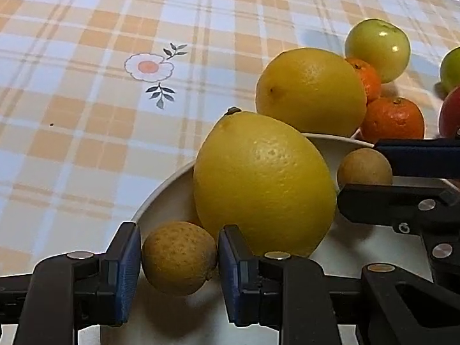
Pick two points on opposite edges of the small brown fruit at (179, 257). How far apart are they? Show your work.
Real size ≈ 2.5 cm
Edges: (179, 220), (179, 296)
Apparent size = 296 − 220 = 76 px
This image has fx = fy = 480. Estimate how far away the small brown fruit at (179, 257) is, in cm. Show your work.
Depth = focal length × real size / apparent size = 480 × 2.5 / 76 = 15.8 cm
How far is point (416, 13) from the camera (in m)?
0.441
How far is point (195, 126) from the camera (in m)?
0.266
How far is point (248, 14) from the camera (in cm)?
37.5
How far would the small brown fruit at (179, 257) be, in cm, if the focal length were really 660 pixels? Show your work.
Depth = focal length × real size / apparent size = 660 × 2.5 / 76 = 21.7 cm
